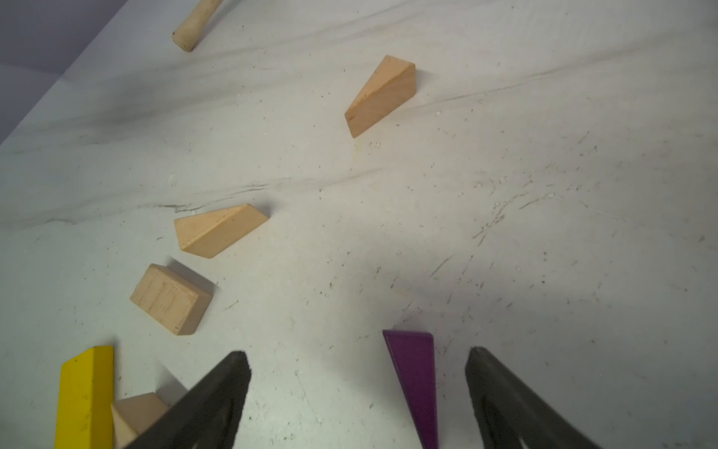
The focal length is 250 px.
### Specify the displacement of the fingertips to the slim purple wedge seen at (414, 372), resolved along the gripper's left-right, up-down and forward-back axes. Give it in cm.
3.0 centimeters to the right, 3.6 centimeters down and 2.2 centimeters forward to get there.

